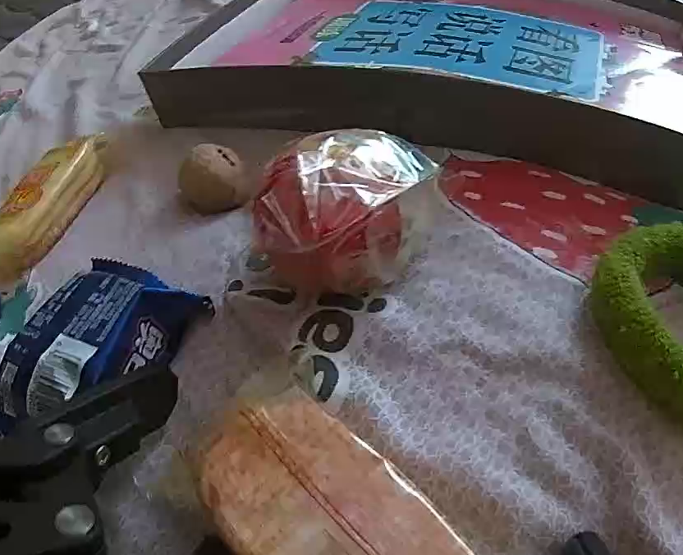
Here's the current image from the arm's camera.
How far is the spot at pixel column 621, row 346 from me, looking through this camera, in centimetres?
Close to 12.6 cm.
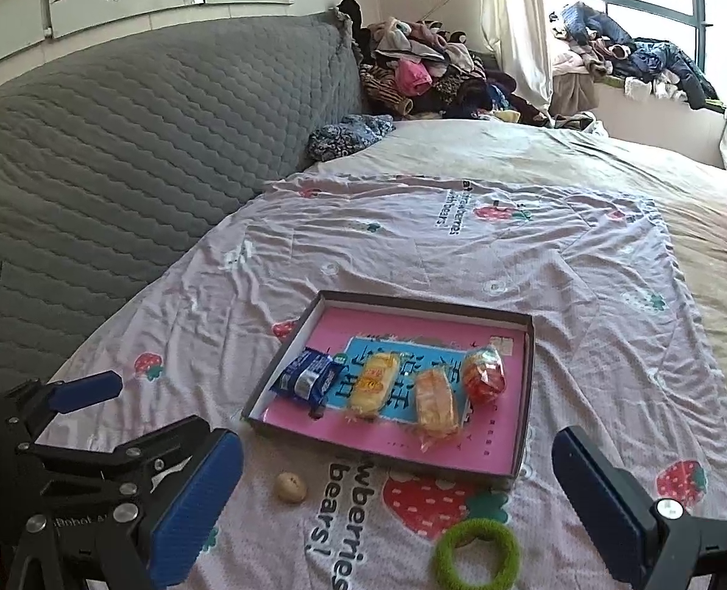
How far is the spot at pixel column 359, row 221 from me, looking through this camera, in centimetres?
Close to 76.1 cm.
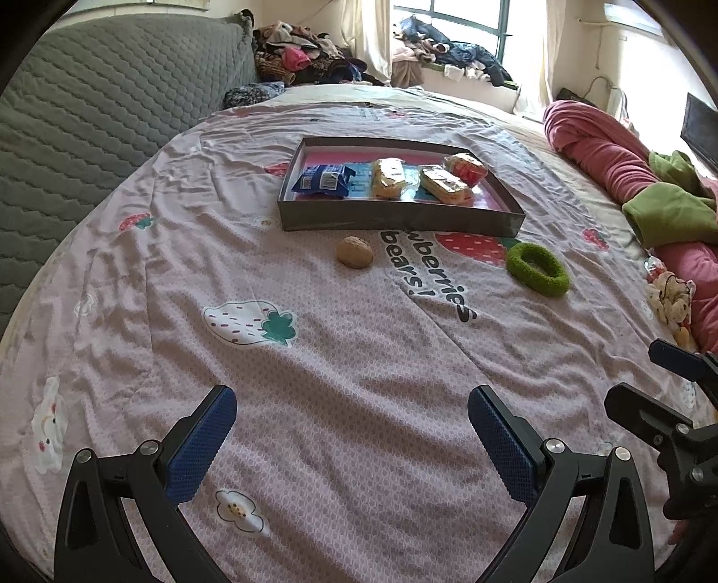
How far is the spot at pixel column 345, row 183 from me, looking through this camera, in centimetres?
Close to 32.8 cm.
